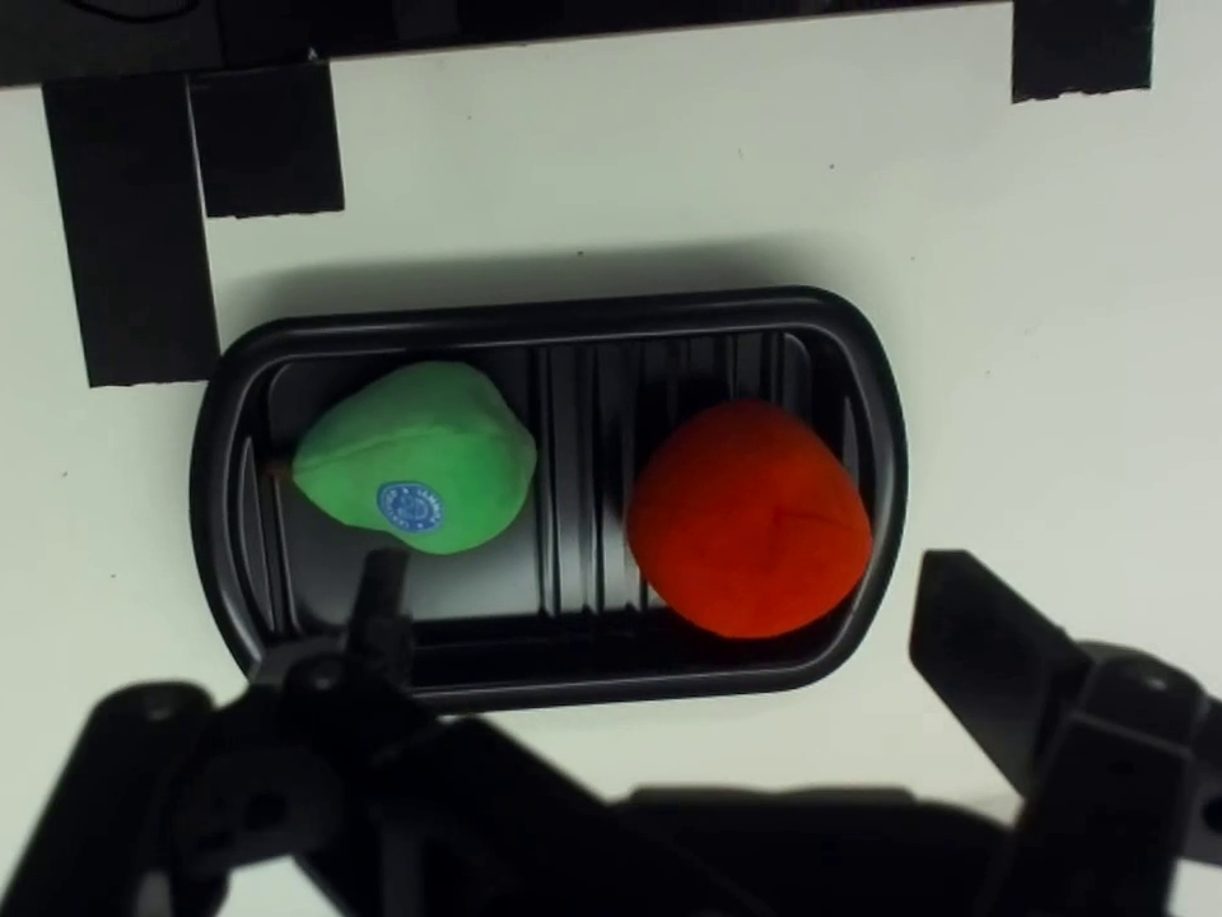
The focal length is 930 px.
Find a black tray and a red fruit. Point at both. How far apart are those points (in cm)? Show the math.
Black tray: at (551, 653), depth ≈ 36.8 cm
Red fruit: at (749, 516), depth ≈ 30.1 cm
Offset in the image plane ≈ 8.2 cm
Depth offset = 36.8 - 30.1 = 6.7 cm
Total distance = sqrt(offset in the image plane^2 + depth offset^2) = sqrt(8.2^2 + 6.7^2) = 10.6 cm
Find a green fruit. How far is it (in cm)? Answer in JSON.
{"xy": [424, 459], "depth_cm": 29.2}
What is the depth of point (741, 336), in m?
0.343
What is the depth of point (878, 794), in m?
0.395
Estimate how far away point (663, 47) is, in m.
0.326
